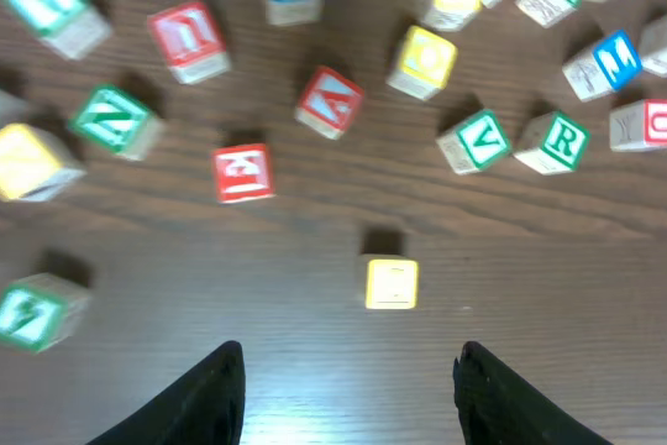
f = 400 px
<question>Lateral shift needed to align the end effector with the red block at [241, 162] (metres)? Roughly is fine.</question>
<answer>0.06 to the left</answer>
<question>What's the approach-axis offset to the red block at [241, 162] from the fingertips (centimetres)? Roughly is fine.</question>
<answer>15</answer>
